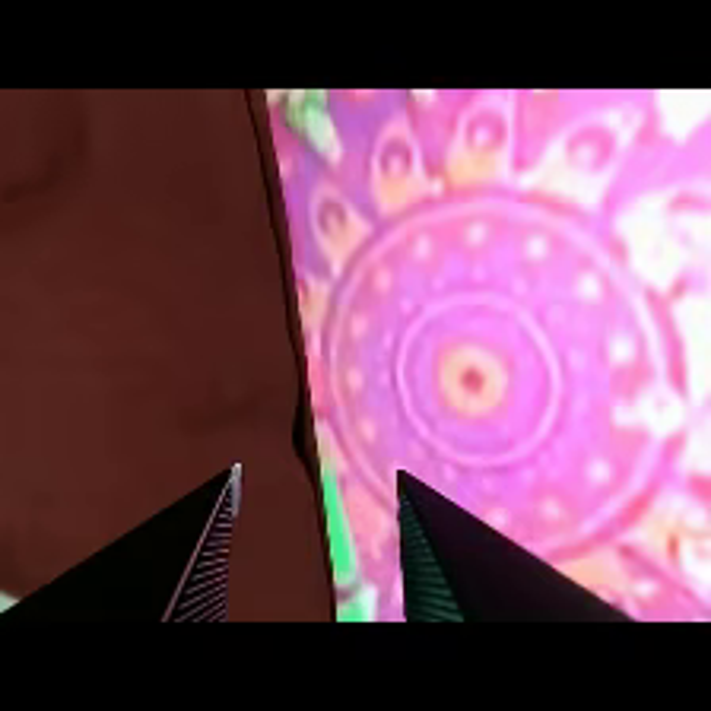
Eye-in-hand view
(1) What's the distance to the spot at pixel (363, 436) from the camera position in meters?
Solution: 0.31 m
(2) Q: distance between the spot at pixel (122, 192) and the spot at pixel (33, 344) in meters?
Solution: 0.09 m
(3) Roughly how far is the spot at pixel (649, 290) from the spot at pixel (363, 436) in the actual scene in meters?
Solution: 0.13 m
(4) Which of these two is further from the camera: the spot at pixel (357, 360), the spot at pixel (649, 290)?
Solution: the spot at pixel (357, 360)
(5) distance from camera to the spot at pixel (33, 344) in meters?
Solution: 0.37 m
